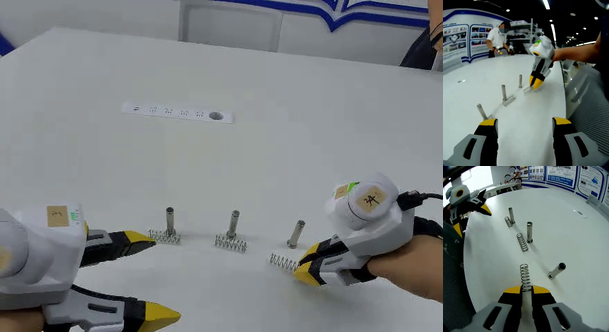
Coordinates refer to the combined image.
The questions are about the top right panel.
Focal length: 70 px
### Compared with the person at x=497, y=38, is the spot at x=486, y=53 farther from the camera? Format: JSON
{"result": true}

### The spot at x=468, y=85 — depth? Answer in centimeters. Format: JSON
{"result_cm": 30.8}

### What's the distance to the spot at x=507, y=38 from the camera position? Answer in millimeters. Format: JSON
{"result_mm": 2181}

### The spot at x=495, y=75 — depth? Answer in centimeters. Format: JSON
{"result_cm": 44.1}

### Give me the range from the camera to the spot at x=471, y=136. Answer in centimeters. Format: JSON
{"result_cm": 4.7}

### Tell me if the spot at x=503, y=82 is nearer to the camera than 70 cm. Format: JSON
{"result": true}

